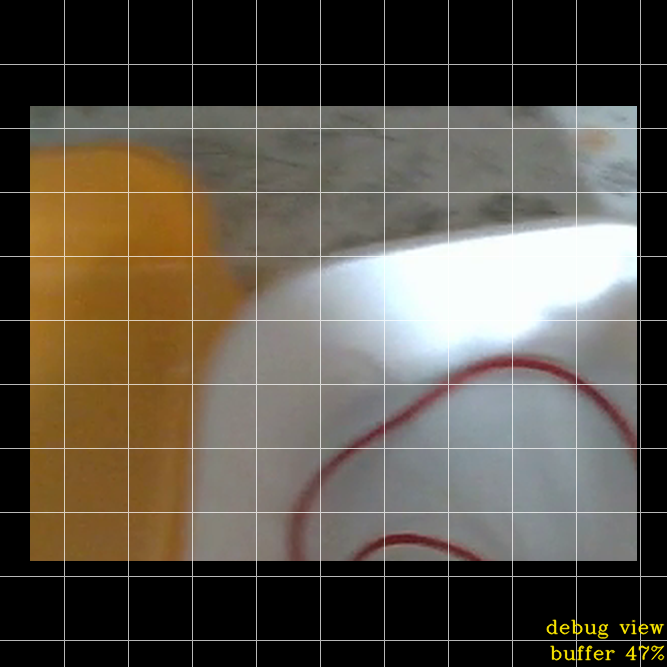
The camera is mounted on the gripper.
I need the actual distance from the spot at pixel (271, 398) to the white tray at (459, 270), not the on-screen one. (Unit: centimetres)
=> 7.1
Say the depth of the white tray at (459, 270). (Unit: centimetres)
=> 24.2
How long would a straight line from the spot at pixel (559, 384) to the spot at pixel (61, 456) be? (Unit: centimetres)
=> 18.7
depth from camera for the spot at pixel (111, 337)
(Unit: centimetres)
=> 32.7
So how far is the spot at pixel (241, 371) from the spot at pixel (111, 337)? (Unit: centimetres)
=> 11.0
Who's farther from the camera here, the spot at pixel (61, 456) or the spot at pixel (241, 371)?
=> spot at pixel (61, 456)
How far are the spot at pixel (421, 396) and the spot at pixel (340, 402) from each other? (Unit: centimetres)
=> 2.9
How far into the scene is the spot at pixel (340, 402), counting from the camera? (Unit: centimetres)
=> 28.3
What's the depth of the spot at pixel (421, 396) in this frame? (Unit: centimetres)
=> 27.8
